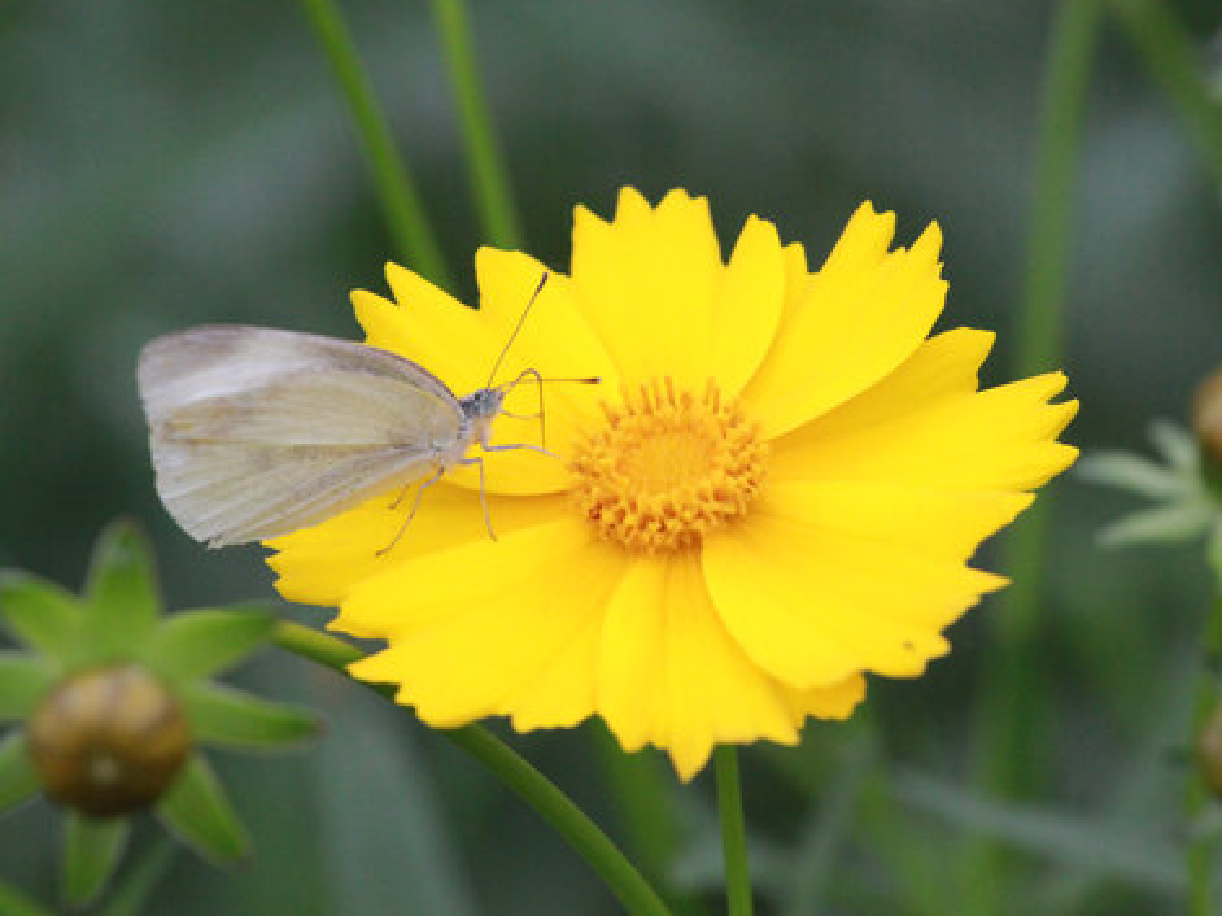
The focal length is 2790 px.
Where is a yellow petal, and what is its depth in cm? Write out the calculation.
Location: (844, 582)
Endpoints: (712, 595), (1000, 579)
Size in the image = √((1000 - 712)² + (595 - 579)²) = 288 px
Real size ≈ 1.9 cm
Distance from the camera = focal length × real size / size in the image = 2790 × 1.9 / 288 = 18.4 cm
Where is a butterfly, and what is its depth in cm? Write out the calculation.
Location: (304, 426)
Endpoints: (154, 432), (595, 380)
Size in the image = √((595 - 154)² + (432 - 380)²) = 444 px
Real size ≈ 3.2 cm
Distance from the camera = focal length × real size / size in the image = 2790 × 3.2 / 444 = 20.1 cm
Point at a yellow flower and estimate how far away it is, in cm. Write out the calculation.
Location: (691, 486)
Endpoints: (286, 595), (1057, 385)
Size in the image = √((1057 - 286)² + (595 - 385)²) = 799 px
Real size ≈ 5.6 cm
Distance from the camera = focal length × real size / size in the image = 2790 × 5.6 / 799 = 19.6 cm
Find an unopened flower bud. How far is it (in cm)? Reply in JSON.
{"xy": [107, 740], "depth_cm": 15.8}
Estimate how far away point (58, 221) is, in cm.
28.5
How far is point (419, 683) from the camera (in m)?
0.17
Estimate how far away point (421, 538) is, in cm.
19.6
